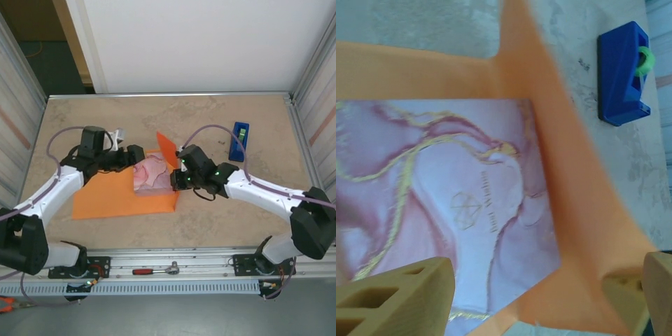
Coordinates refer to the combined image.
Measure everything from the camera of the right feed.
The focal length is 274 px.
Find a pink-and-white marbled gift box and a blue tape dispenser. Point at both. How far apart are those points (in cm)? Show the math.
Pink-and-white marbled gift box: at (440, 204), depth ≈ 16.6 cm
Blue tape dispenser: at (623, 73), depth ≈ 42.8 cm
Offset in the image plane ≈ 25.4 cm
Depth offset = 42.8 − 16.6 = 26.2 cm
Total distance = √(offset in the image plane² + depth offset²) = √(25.4² + 26.2²) = 36.5 cm
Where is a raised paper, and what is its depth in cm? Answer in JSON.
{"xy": [563, 182], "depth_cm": 22.4}
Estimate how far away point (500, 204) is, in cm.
20.0
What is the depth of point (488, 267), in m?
0.187
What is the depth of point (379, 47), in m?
0.211
